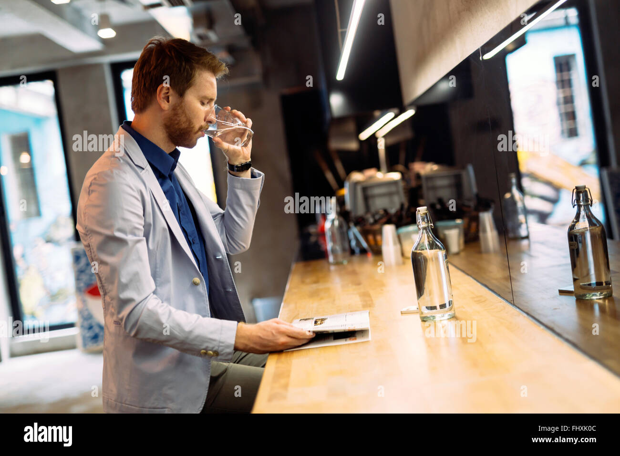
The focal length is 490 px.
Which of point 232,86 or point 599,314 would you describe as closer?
point 599,314

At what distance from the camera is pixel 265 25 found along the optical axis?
18.2 feet

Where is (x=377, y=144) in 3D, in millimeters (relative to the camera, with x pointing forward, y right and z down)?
(5301, 728, -892)

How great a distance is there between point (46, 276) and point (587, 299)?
527 centimetres

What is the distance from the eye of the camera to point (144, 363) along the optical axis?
1.27 metres

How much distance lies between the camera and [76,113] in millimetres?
5168

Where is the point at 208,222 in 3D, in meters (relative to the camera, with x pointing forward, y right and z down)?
(1.63, -0.34, -0.02)

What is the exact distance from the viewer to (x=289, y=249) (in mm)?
5652

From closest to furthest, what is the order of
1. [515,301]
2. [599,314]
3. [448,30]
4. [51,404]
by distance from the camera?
[599,314]
[515,301]
[448,30]
[51,404]

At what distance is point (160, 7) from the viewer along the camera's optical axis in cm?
315

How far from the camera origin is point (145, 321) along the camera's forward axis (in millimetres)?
1175

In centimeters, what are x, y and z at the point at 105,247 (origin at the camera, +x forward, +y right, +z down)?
(121, -50, 5)

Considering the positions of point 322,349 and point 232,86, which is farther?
point 232,86

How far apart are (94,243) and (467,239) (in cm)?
160

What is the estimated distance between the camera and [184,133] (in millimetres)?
1514

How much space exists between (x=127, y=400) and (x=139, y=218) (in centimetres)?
47

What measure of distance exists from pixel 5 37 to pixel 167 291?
4914mm

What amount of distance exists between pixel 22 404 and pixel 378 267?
2.96 m

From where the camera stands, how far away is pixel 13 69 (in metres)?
4.95

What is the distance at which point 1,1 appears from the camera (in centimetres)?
360

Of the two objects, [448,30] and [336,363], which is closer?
[336,363]

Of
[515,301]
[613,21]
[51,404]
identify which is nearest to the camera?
[613,21]

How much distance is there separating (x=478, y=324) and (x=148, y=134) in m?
1.08
